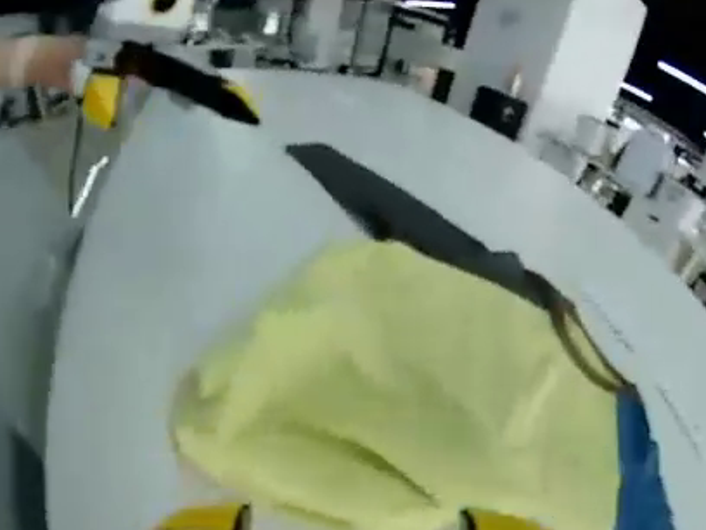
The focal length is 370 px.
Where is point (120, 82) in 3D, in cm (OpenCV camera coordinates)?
(-14.5, -12.7, 17.9)

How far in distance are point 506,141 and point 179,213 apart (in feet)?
3.90

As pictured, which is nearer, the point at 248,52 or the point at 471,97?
the point at 471,97

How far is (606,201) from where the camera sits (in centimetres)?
287.8

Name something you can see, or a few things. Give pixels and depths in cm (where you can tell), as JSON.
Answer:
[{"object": "black sleeve", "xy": [383, 215], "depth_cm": 43.6}, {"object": "blue sleeve", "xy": [642, 527]}]

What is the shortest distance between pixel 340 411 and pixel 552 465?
15.9 centimetres

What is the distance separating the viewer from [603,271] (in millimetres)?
508

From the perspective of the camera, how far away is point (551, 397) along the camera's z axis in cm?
25.6

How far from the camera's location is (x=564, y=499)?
17.5cm

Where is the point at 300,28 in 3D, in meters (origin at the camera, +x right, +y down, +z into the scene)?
(-0.802, -3.864, 4.920)

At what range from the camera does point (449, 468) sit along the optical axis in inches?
6.93

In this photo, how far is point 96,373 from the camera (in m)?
0.19

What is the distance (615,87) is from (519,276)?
134.49 inches

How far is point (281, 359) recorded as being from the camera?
21.0cm

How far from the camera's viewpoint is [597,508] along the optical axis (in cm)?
17.2

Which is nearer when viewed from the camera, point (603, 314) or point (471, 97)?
point (603, 314)

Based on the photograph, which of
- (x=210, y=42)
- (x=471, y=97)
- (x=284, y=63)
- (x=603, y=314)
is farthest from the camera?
(x=284, y=63)

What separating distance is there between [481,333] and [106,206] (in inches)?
16.60
